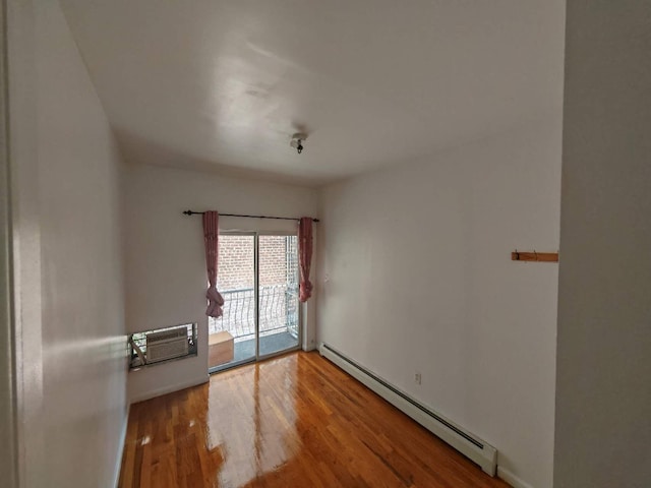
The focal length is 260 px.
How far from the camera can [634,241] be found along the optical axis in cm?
40

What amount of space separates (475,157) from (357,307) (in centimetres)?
210

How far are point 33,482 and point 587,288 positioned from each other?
3.77 ft

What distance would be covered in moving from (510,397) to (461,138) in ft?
6.46

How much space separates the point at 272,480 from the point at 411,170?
2838 mm

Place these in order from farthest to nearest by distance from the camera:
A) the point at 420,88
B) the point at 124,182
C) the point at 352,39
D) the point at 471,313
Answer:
the point at 124,182
the point at 471,313
the point at 420,88
the point at 352,39

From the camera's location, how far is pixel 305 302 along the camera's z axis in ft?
13.3

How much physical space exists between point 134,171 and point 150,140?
2.74 ft

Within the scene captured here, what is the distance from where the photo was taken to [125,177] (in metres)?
2.70

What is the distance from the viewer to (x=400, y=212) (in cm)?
270

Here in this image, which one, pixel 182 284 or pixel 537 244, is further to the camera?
pixel 182 284

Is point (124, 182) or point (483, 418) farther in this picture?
point (124, 182)

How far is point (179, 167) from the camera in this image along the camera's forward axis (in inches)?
114

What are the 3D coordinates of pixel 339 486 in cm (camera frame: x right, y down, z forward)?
(10, 172, 183)

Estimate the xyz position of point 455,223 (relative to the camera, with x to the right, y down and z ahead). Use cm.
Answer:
(111, -18, 221)

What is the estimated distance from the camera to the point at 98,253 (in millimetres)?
1422

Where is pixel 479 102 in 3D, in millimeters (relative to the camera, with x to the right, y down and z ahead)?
(893, -822, 1493)

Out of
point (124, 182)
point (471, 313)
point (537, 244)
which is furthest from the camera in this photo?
point (124, 182)

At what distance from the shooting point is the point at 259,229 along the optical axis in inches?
140

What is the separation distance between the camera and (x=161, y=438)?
7.42ft

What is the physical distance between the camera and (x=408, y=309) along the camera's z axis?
2.62 m

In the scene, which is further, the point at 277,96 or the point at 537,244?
the point at 537,244

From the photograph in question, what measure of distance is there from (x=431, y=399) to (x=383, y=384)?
560 mm
